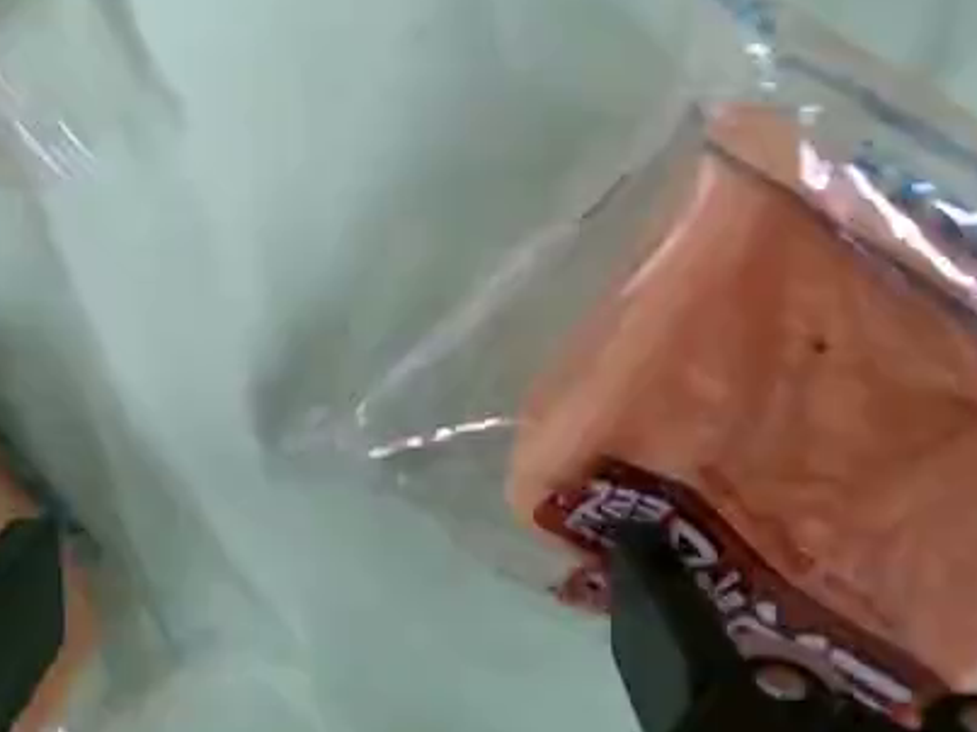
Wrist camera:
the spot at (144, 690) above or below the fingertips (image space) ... below
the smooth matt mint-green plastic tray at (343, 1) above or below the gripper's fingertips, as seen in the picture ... above
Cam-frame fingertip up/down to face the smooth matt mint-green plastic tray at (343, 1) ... up
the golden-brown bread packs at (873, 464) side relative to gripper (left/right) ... right
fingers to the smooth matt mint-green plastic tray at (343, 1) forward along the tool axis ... 0.028 meters
